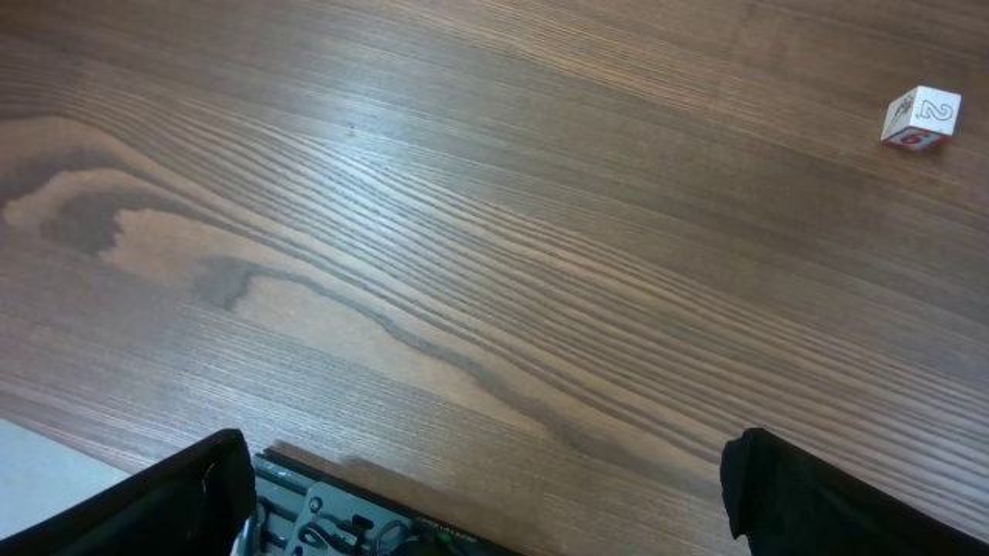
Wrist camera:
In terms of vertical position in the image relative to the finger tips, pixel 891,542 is further down.
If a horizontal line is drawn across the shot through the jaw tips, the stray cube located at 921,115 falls above it.
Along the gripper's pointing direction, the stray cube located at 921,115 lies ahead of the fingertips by 28.8 centimetres.
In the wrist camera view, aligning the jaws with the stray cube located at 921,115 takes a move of 29.5 centimetres to the right and 2.3 centimetres up.
